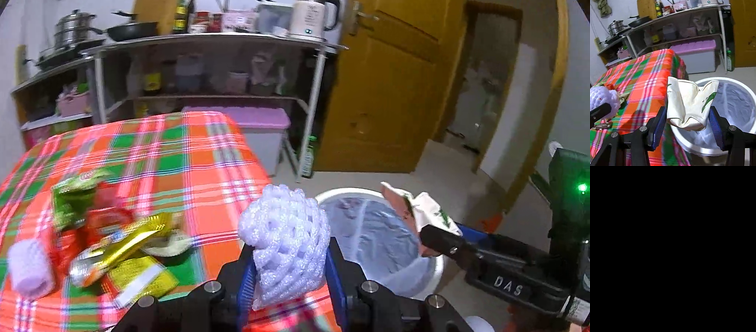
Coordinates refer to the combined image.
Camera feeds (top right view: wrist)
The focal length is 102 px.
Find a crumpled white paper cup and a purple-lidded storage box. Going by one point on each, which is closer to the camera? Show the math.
Crumpled white paper cup: at (691, 103), depth ≈ 12.4 cm
Purple-lidded storage box: at (696, 55), depth ≈ 102.0 cm
Compare the depths: 12.4 < 102.0
Answer: crumpled white paper cup
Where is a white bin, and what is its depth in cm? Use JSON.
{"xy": [753, 94], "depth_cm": 23.9}
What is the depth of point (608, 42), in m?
0.993
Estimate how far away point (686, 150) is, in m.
0.198
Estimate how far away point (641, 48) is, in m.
1.214
